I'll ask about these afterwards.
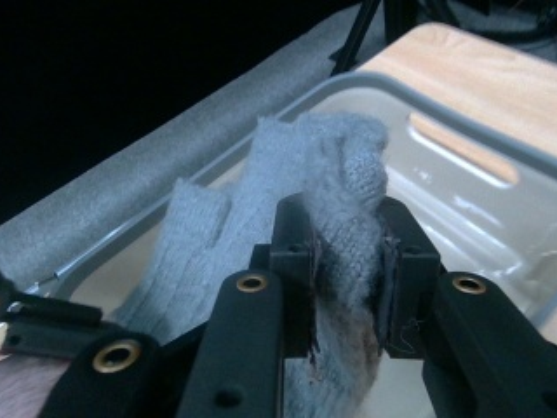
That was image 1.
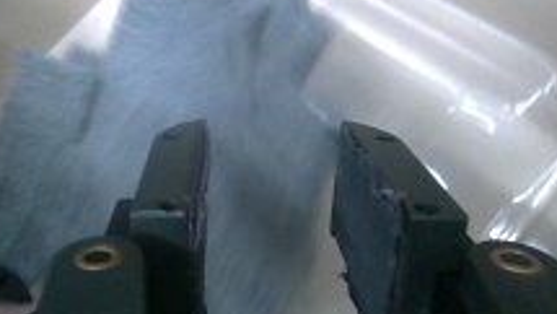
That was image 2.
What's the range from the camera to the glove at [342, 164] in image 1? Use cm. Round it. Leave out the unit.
10
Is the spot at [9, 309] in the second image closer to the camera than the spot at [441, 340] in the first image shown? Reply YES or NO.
NO.
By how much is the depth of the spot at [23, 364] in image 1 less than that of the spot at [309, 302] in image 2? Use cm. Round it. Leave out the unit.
6
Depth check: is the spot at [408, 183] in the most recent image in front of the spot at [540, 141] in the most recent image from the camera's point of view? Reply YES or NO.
YES.
